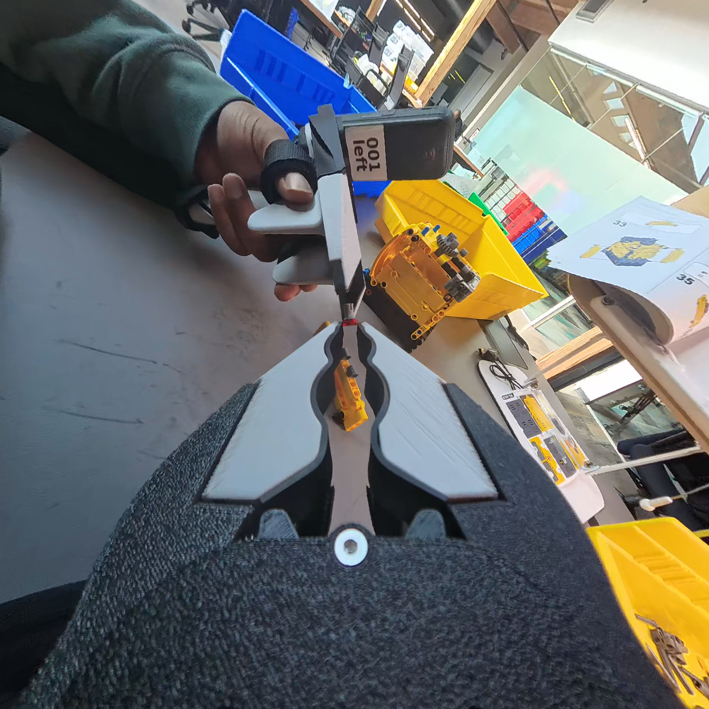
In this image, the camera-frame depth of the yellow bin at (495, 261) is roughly 61.2 centimetres.
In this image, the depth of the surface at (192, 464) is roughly 7.0 centimetres.
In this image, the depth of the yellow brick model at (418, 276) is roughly 30.0 centimetres.
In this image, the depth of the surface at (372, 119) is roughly 21.6 centimetres.
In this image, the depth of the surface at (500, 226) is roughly 474.8 centimetres.
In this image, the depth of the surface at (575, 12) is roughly 419.5 centimetres.
